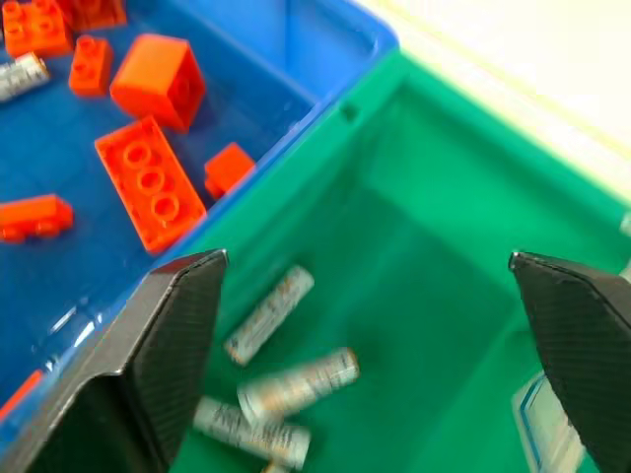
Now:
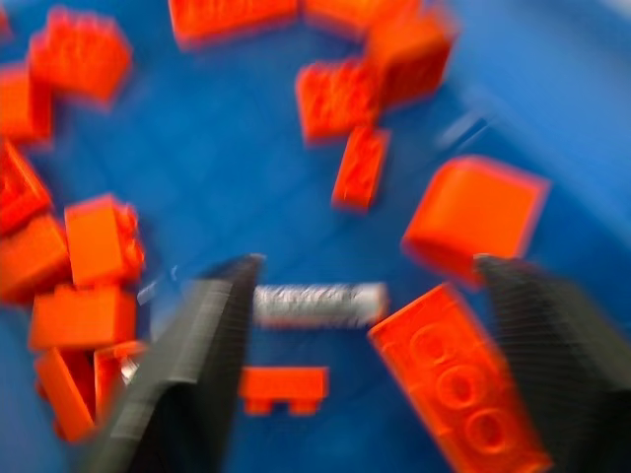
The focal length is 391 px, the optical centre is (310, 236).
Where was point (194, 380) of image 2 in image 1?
on the gripper
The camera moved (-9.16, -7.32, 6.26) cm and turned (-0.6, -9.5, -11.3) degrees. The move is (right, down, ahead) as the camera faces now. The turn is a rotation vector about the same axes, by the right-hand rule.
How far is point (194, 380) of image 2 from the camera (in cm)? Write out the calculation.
Same point in image 1: it moves with the camera, so can't triangulate
Depth by eye ≈ 5.9 cm
